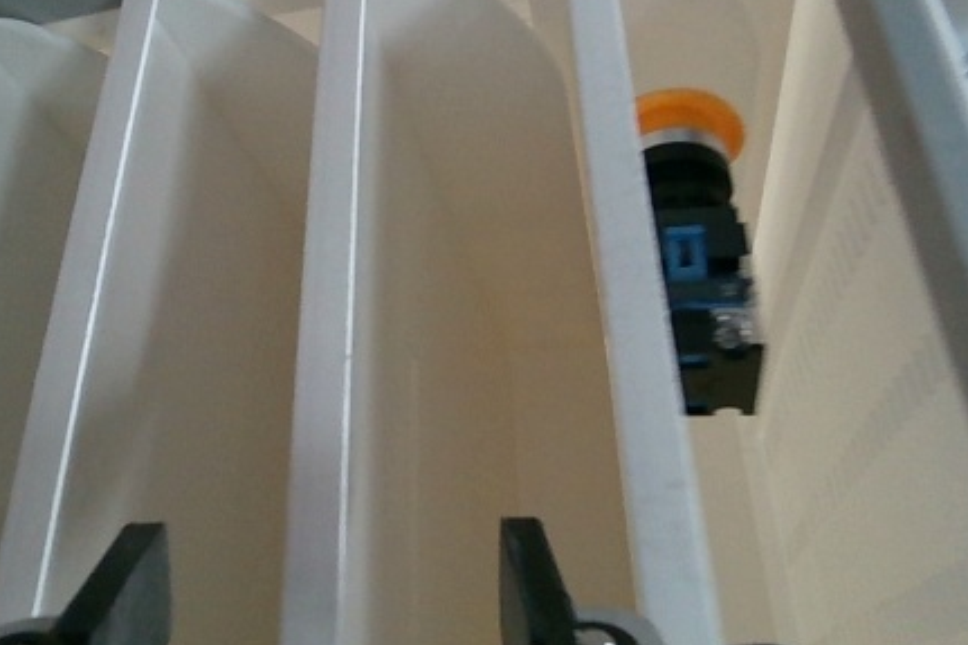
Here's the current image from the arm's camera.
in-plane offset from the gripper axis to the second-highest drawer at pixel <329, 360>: left by 3 millimetres / up by 33 millimetres
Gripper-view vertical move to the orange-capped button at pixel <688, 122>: up
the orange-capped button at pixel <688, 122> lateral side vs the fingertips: right
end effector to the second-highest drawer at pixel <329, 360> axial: 25 millimetres
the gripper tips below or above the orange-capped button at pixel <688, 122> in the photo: below
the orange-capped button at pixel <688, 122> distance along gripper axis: 70 millimetres
